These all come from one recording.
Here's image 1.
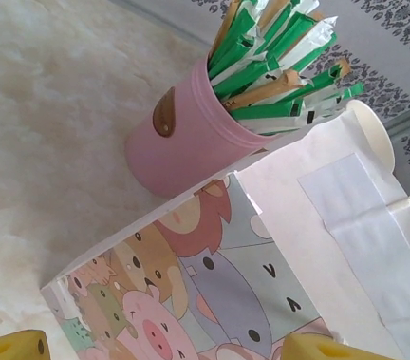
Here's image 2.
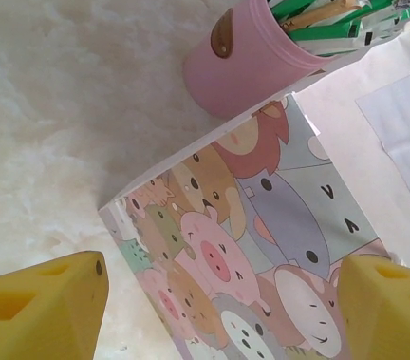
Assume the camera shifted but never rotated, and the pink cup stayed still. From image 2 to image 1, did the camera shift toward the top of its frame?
yes
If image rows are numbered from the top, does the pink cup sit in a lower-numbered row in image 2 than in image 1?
yes
